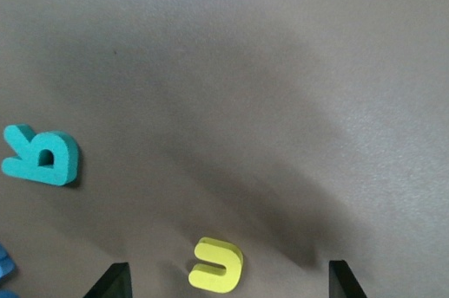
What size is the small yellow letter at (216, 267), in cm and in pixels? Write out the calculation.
Physical size ≈ 2.5 cm
Edge pixels: (211, 291), (223, 241)
Apparent size = sqrt((223 - 211)^2 + (291 - 241)^2) = 51 px
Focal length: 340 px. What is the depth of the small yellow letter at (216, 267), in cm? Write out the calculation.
Depth = focal length * physical size / apparent size = 340 * 2.5 / 51 = 16.7 cm
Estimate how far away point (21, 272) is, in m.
0.18
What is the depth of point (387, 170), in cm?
15.6
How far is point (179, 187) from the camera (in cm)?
16.5
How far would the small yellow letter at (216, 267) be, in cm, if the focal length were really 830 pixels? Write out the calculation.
Depth = focal length * physical size / apparent size = 830 * 2.5 / 51 = 40.7 cm
